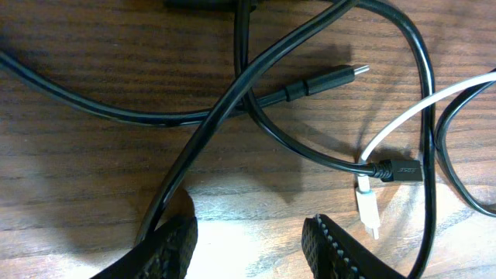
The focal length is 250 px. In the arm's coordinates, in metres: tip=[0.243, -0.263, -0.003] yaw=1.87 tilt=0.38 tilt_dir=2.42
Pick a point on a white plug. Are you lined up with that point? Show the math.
White plug: at (366, 194)
Going straight down, the gripper lands at: (240, 216)
Gap right in the picture ≈ 0.060 m
Gap up in the picture ≈ 0.002 m
Picture right, in the arm's axes = (cos(yaw), sin(yaw)) = (cos(1.87), sin(1.87)) = (-0.295, 0.956)
Picture up, in the arm's axes = (-sin(yaw), cos(yaw)) = (-0.956, -0.295)
Move = gap right × picture right + gap up × picture up = 0.060 × (-0.295, 0.956) + 0.002 × (-0.956, -0.295) = (-0.020, 0.057) m
New position = tip + move = (0.243, -0.263) + (-0.020, 0.057) = (0.223, -0.206) m
Distance to move = √((-0.020)² + 0.057²) = 0.060 m
Lined up (within 0.02 m)? 0.060 ≥ 0.02, so no
